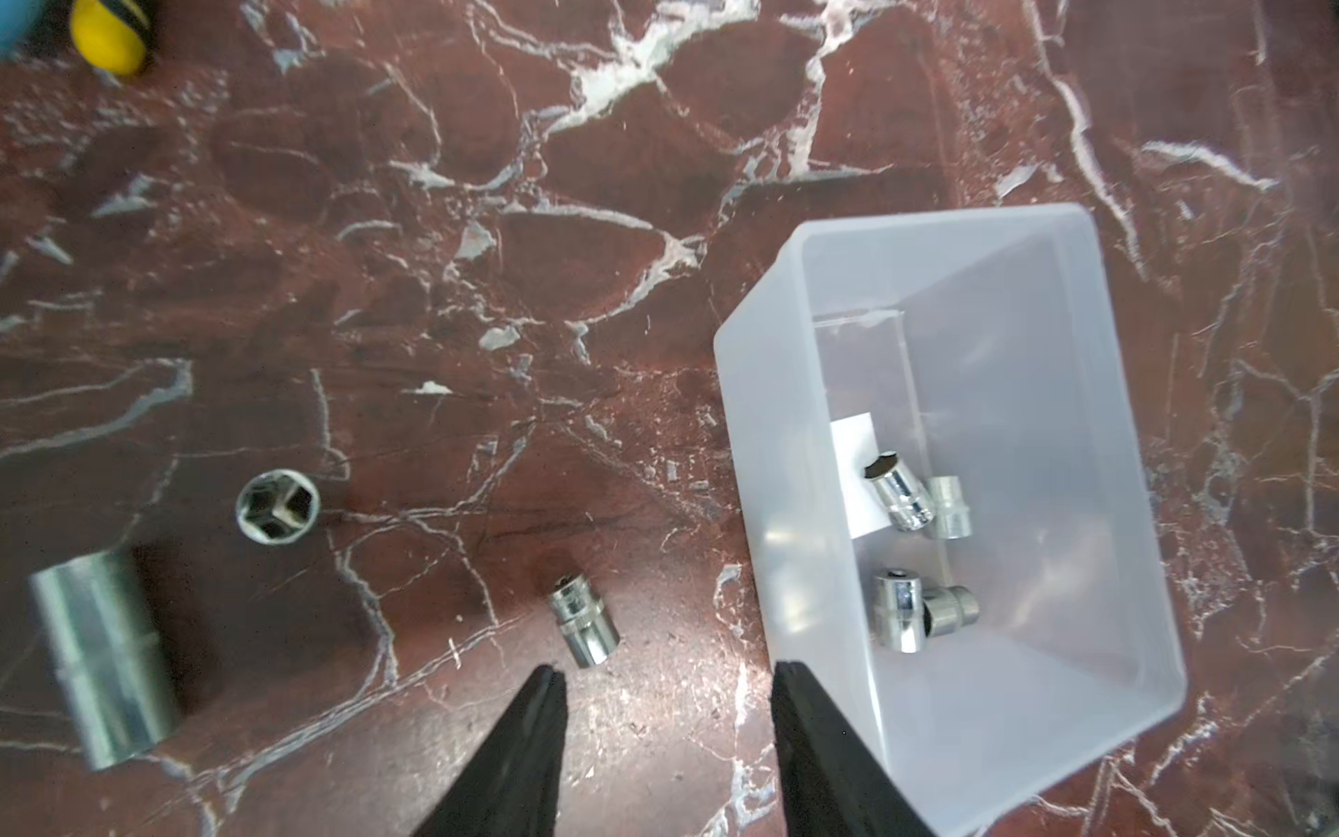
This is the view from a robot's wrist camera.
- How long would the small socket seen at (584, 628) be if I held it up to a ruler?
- 3.0 centimeters
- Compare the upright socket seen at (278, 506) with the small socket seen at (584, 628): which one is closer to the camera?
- the upright socket
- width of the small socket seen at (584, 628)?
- 1.7 centimeters
